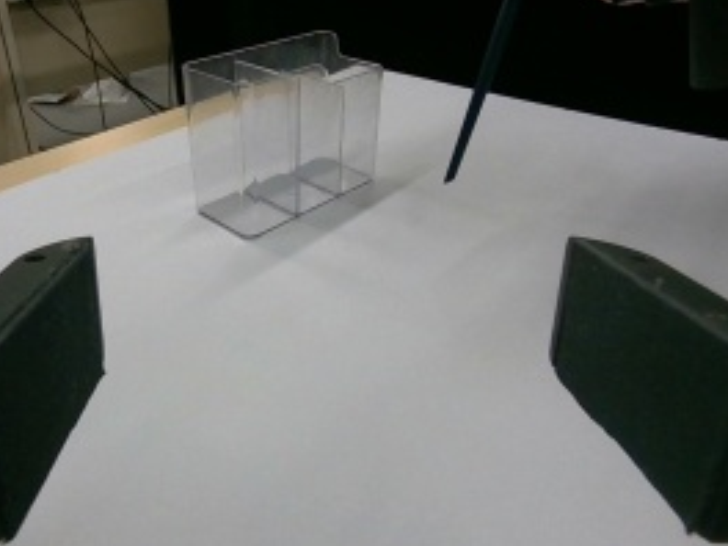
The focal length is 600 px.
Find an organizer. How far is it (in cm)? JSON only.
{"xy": [279, 97], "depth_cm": 34.3}
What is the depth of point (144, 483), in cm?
22.5
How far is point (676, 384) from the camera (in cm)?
7.4
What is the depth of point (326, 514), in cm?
21.4
